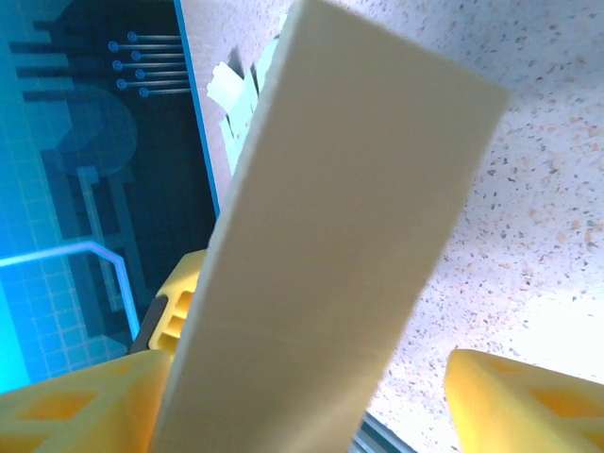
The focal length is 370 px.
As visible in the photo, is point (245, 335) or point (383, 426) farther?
point (383, 426)

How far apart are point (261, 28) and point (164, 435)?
16.82 inches

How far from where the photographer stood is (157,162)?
2.565ft

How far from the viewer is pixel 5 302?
0.677 meters

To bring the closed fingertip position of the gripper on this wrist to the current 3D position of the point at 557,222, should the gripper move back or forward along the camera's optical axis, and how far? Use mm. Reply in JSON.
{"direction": "forward", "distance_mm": 79}

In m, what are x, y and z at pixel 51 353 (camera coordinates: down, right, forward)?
(0.240, -0.491, 0.713)

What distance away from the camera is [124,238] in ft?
2.497

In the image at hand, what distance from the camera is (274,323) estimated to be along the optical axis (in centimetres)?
7.8

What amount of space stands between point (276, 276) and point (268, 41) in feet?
1.294

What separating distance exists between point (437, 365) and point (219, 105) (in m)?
0.517

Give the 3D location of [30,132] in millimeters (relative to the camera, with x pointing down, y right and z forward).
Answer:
(-183, -510, 683)

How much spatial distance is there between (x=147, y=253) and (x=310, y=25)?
799 millimetres

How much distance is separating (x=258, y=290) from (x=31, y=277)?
804mm

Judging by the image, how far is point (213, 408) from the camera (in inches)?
3.23

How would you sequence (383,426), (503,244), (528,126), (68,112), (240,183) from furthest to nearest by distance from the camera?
(68,112)
(383,426)
(503,244)
(528,126)
(240,183)

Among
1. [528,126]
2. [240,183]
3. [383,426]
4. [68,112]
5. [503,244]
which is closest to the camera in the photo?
[240,183]

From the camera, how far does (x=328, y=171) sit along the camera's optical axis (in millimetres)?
68

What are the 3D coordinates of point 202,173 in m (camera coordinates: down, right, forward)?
(-0.128, -0.225, 0.824)

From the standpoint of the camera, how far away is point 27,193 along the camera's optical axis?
686 millimetres

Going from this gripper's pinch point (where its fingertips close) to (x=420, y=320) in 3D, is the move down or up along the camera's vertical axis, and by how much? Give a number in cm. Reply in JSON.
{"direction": "down", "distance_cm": 3.2}

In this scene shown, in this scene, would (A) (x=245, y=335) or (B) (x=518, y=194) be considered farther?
(B) (x=518, y=194)

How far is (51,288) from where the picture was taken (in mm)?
709

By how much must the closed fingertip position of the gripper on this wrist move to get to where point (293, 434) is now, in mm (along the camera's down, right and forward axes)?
(15, -4, -4)

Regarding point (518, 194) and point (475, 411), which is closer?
point (475, 411)

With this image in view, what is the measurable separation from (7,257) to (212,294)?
805 mm

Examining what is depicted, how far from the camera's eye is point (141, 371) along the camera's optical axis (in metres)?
0.078

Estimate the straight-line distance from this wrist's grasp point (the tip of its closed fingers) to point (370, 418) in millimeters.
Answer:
323
